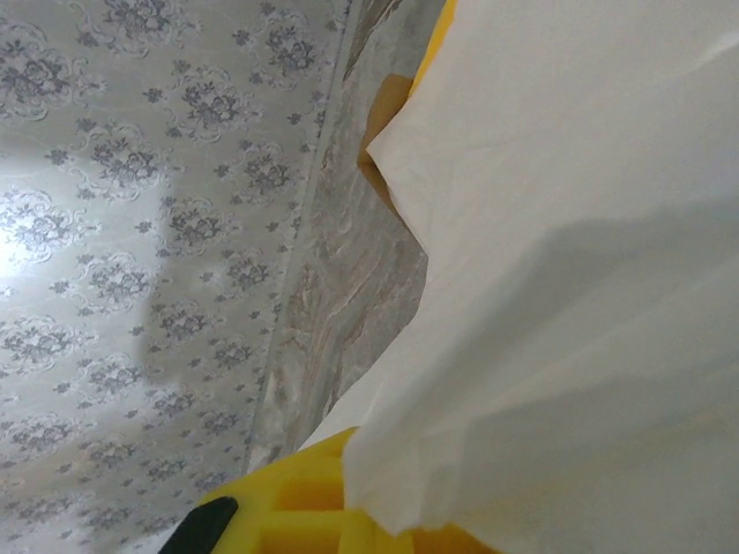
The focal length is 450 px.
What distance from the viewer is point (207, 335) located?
1.685 ft

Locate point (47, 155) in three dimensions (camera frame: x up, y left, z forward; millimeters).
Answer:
(92, 243, 336)

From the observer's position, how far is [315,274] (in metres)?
0.462

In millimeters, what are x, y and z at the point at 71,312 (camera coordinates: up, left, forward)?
(-32, 273, 406)

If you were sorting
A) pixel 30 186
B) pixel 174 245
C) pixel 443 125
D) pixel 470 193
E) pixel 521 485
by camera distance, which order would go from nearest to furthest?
pixel 521 485, pixel 470 193, pixel 443 125, pixel 30 186, pixel 174 245

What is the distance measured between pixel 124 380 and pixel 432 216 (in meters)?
0.393

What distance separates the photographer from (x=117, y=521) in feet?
1.897

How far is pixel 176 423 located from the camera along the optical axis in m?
0.553

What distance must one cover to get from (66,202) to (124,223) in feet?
0.154

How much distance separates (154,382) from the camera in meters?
0.502

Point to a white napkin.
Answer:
(554,289)

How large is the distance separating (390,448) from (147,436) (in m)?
0.556

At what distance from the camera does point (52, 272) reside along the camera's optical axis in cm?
38.0

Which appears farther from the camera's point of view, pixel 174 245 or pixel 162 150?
pixel 174 245

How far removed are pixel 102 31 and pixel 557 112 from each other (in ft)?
1.032

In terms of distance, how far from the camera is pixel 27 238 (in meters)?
0.356

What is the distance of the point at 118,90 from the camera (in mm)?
342

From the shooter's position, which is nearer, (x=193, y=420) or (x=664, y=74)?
(x=664, y=74)
